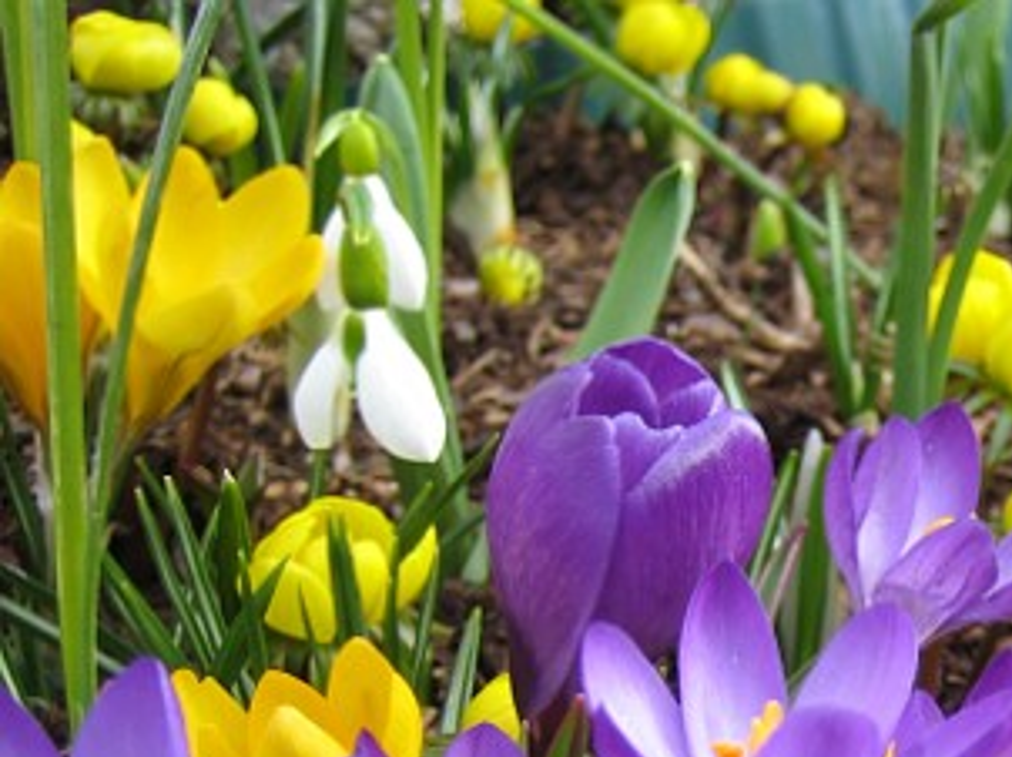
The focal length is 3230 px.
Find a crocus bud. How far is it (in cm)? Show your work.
Position in the image: (618, 504)
Edges: (517, 698), (698, 366)
Size in pixels = √((698 − 517)² + (698 − 366)²) = 378 px
Real size ≈ 4.9 cm
Distance = focal length × real size / size in pixels = 3230 × 4.9 / 378 = 41.9 cm
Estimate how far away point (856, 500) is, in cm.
45.6
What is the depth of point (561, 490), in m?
0.415
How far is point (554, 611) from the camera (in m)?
0.419
